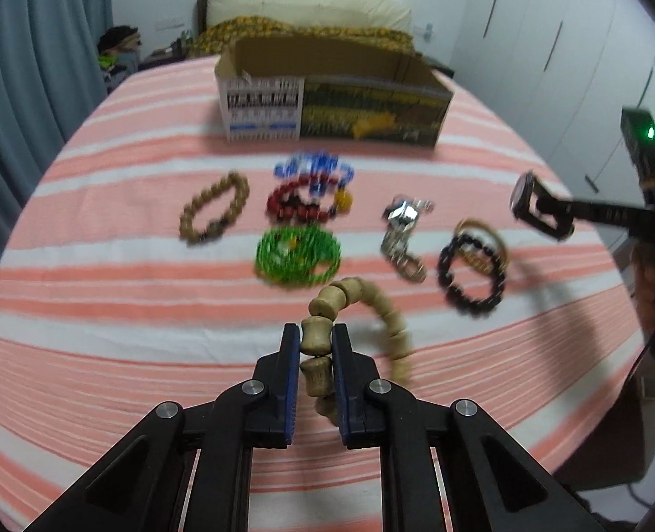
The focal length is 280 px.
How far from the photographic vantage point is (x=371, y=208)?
0.845 ft

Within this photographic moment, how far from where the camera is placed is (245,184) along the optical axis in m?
0.244

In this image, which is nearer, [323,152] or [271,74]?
[323,152]

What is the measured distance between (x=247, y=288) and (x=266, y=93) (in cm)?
20.4

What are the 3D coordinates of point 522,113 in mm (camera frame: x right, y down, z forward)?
(1544, -1172, 1553)

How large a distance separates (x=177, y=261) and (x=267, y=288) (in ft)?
0.251

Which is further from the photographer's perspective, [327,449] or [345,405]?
[327,449]

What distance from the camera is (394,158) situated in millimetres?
314

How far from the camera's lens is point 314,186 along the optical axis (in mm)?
259

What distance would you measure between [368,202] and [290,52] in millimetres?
314

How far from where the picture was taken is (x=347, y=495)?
0.124 meters

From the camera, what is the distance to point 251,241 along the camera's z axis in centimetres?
21.7

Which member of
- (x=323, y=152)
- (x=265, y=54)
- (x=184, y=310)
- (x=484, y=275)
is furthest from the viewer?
(x=265, y=54)

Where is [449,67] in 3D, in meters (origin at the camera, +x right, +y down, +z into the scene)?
(1.291, -2.023, 2.161)

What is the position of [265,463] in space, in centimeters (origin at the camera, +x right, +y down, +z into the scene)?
(-3.4, 11.4, 13.1)

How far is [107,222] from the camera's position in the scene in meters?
0.206

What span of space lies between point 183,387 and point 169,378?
0.011 metres

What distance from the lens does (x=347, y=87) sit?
0.840 feet

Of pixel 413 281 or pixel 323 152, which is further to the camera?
pixel 323 152

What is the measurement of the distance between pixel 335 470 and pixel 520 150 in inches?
22.75

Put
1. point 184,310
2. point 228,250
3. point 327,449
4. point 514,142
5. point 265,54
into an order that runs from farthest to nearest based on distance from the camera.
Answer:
point 514,142 → point 265,54 → point 228,250 → point 184,310 → point 327,449

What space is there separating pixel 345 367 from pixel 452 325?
0.144m

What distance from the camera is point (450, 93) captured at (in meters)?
0.277
